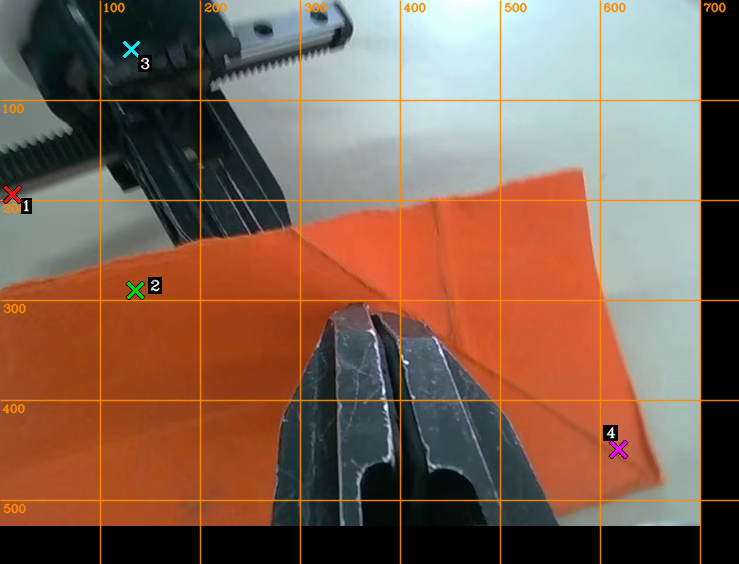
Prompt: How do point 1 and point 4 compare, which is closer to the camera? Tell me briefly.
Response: Point 4 is nearer the lens.

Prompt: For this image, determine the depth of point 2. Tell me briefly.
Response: Maybe 10.9 centimeters.

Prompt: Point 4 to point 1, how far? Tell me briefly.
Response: That's roughly 16.4 centimeters.

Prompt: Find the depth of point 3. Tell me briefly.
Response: The depth is 12.3 centimeters.

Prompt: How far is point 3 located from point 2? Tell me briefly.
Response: Around 6.1 centimeters, point to point.

